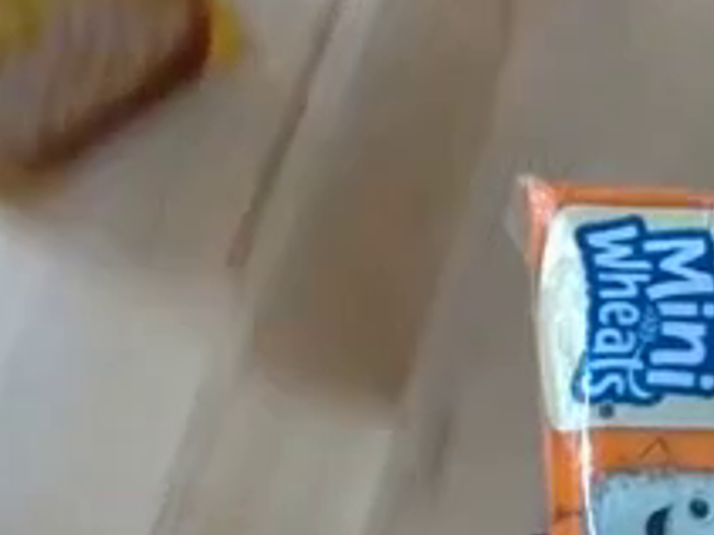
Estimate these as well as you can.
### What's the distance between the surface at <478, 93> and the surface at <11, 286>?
11.6 cm

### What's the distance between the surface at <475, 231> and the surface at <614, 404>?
16.9 cm

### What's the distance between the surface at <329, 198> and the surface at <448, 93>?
3.7 cm

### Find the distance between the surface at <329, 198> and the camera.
26.6 cm

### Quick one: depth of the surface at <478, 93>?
26.6 cm

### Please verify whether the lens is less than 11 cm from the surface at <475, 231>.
No

